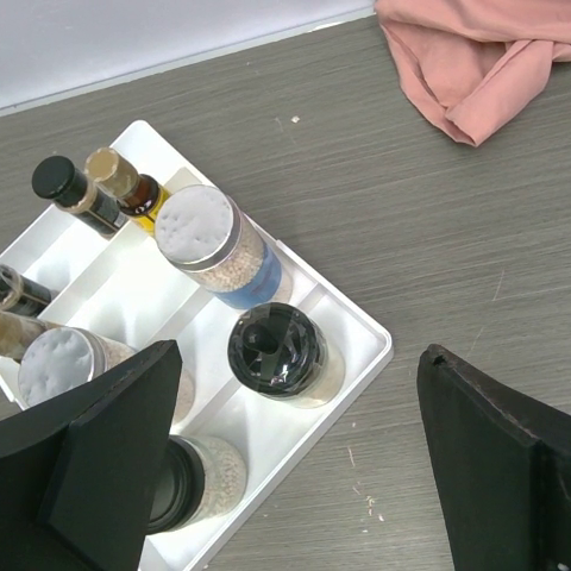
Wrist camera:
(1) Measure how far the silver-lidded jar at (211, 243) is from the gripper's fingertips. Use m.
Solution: 0.19 metres
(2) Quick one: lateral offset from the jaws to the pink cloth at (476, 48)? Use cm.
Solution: Right 16 centimetres
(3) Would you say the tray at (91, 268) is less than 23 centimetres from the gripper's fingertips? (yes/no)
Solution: No
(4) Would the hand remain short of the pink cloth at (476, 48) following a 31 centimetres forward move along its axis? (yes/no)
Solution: Yes
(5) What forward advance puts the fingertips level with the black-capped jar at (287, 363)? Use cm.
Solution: 10 centimetres
